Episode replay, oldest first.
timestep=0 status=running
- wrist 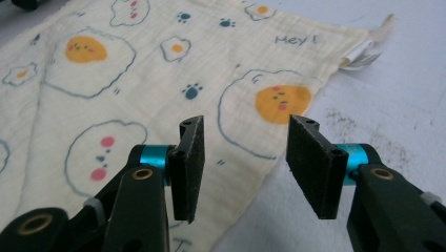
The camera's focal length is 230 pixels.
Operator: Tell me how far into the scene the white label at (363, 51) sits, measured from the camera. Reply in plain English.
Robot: 16.7 cm, roughly.
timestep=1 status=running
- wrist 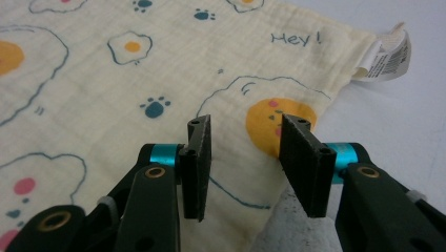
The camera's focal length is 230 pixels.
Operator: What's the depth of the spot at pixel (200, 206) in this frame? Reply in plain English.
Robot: It's roughly 7.5 cm from the lens.
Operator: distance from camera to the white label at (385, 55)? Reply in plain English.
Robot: Roughly 14.5 cm.
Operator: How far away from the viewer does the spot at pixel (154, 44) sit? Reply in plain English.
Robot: 15.3 cm, roughly.
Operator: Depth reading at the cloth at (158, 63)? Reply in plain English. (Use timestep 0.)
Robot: It's 19.2 cm away.
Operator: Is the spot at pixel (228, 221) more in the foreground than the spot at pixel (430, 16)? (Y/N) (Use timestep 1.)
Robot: Y
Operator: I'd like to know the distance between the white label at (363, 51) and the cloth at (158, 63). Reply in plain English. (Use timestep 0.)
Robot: Looks like 16.0 cm.
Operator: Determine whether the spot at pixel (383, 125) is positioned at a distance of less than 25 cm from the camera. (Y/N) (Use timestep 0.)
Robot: Y
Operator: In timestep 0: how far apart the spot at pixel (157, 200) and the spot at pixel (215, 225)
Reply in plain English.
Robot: I get 6.8 cm.
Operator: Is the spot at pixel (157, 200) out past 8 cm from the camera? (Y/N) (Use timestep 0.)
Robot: N
